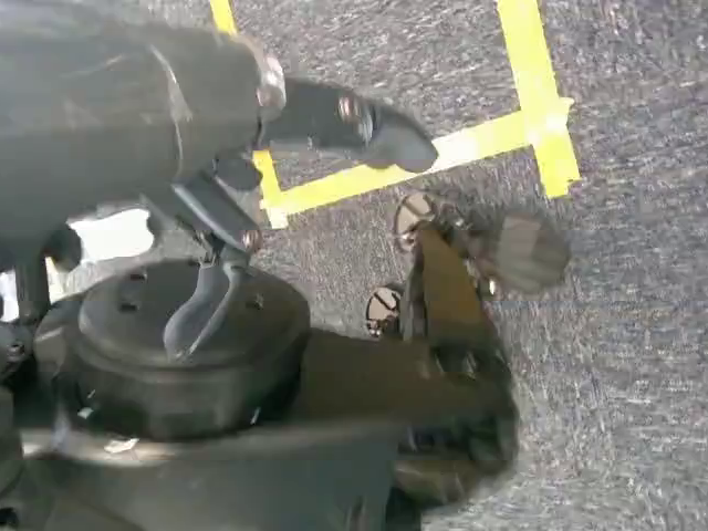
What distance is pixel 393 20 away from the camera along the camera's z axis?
21.80 inches

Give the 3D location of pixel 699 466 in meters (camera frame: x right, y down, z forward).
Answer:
(0.356, 0.208, 0.500)

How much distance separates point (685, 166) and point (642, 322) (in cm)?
15.7

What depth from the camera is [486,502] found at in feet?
2.118

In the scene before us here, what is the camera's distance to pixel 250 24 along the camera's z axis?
654 mm

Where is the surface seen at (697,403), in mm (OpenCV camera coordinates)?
(344, 139, 486)

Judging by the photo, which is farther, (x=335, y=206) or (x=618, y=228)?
(x=335, y=206)

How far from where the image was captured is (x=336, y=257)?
2.241 feet

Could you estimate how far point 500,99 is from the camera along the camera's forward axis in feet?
1.686

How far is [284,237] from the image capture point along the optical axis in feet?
2.391

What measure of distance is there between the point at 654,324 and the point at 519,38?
12.69 inches

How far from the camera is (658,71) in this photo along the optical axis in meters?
0.440

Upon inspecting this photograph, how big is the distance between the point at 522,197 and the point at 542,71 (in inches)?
5.06

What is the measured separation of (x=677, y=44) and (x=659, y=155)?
95 mm

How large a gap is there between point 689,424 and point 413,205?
14.69 inches

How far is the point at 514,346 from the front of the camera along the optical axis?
569 mm

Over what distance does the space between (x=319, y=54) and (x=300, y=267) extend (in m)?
0.300

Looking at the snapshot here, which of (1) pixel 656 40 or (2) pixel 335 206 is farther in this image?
(2) pixel 335 206

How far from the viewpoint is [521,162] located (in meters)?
0.518

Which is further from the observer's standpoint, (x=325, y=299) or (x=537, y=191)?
(x=325, y=299)

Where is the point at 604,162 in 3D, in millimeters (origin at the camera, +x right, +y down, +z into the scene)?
(247, -102, 478)
